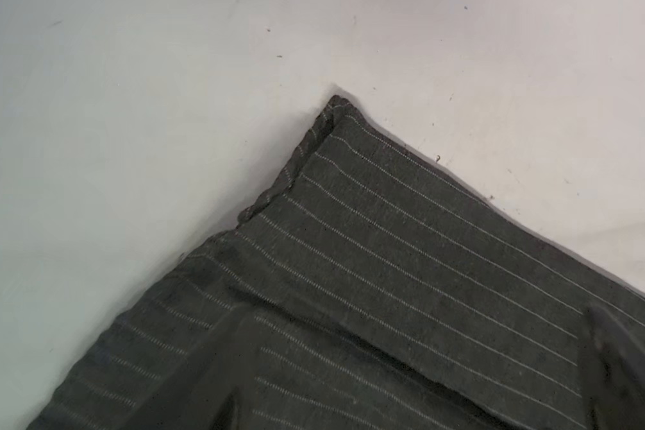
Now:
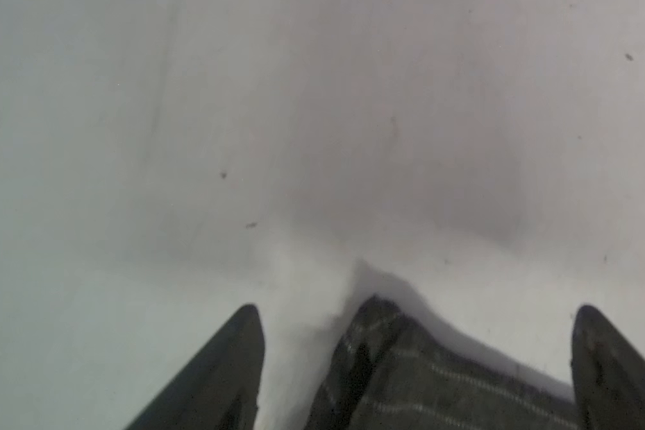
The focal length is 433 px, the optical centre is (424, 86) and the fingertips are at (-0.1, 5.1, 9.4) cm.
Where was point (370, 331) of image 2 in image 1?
[335, 108]
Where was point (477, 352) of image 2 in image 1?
[385, 130]
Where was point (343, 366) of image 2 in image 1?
[320, 125]
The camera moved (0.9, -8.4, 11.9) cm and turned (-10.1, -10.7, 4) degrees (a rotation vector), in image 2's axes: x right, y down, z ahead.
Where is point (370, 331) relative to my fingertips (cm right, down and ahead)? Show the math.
In image 1: (335, 108)
Lens distortion: small
Without the rotation = (335, 108) rotated by (10.1, 10.7, -4) degrees = (416, 35)
Disparity in y = 35 - 331 = -296 px
Pixels from centre = 35 - 86 = -51 px
Depth = (focal length · move down - pixels from centre · move ahead) / disparity = (433 · (-8.4) - (-51) · 11.9) / (-296) = (-3637.2 - (-606.9)) / (-296) = -3030.3 / (-296) = 10.2 cm
Right of the camera ≈ -1.3 cm
Down from the camera ≈ 5.4 cm
From the fingertips = (right, down, depth) - fingertips = (-1.3, 5.4, 10.2) - (-0.1, 5.1, 9.4) = (-1.2, 0.3, 0.8) cm
Would the fingertips close on that exact spot? maybe
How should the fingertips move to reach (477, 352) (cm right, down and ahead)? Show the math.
In image 1: (385, 130)
Lens distortion: small
Without the rotation = (385, 130) rotated by (10.1, 10.7, -4) degrees = (467, 53)
Disparity in y = 53 - 352 = -299 px
Pixels from centre = 53 - 86 = -33 px
Depth = (focal length · move down - pixels from centre · move ahead) / disparity = (433 · (-8.4) - (-33) · 11.9) / (-299) = (-3637.2 - (-392.7)) / (-299) = -3244.5 / (-299) = 10.9 cm
Right of the camera ≈ 1.3 cm
Down from the camera ≈ 6.3 cm
From the fingertips = (right, down, depth) - fingertips = (1.3, 6.3, 10.9) - (-0.1, 5.1, 9.4) = (1.4, 1.2, 1.5) cm
Would the fingertips close on that exact spot? maybe
